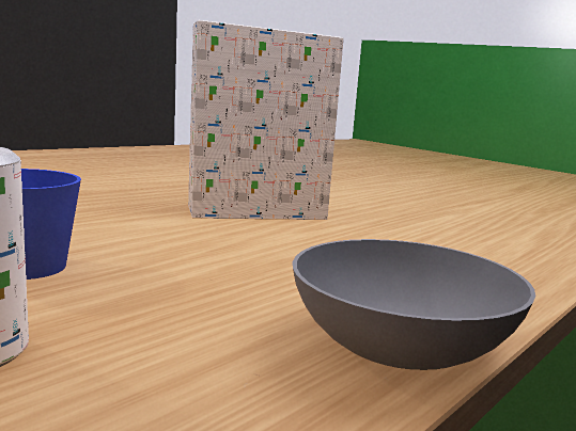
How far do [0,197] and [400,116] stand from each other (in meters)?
1.578

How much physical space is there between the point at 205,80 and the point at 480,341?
1.553 feet

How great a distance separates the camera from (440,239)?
70.8 centimetres

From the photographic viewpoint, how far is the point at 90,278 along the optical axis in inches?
19.69

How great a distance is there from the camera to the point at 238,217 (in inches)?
29.04

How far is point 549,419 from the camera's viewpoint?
1586mm

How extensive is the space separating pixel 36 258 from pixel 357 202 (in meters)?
0.516

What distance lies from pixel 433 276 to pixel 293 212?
0.316m

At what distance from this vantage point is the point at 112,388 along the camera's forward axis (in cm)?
33.3

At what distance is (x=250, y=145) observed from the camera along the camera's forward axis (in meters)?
0.719

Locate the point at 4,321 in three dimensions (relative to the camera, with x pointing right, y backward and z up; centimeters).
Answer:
(-16.0, -34.4, -6.0)

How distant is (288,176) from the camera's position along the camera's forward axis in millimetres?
740

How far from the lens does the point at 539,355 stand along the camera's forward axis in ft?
1.475

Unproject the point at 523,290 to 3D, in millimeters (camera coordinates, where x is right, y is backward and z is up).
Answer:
(162, -389, -52)

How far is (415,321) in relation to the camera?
0.318 m

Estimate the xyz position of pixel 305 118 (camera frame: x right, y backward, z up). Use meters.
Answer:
(0.022, -0.727, 0.120)

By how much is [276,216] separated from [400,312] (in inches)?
12.74

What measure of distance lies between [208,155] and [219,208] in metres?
0.067
